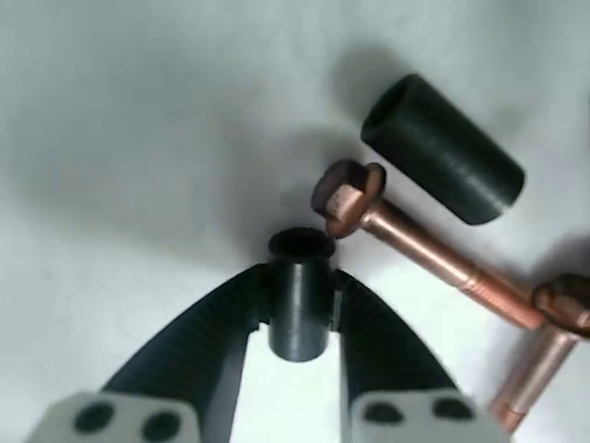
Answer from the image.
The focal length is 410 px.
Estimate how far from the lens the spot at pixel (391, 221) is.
The depth is 110 mm.
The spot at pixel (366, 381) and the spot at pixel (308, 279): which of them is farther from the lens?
The farther one is the spot at pixel (308, 279).
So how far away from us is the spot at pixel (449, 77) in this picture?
Looks like 100 mm.
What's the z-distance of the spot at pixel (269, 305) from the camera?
124 mm.
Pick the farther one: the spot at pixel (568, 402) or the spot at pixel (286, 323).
The spot at pixel (568, 402) lies farther out.
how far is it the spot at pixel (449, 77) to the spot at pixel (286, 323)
Around 78 mm, point to point.
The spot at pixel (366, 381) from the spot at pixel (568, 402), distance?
It comes to 111 mm.
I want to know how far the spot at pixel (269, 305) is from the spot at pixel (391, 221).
44 mm
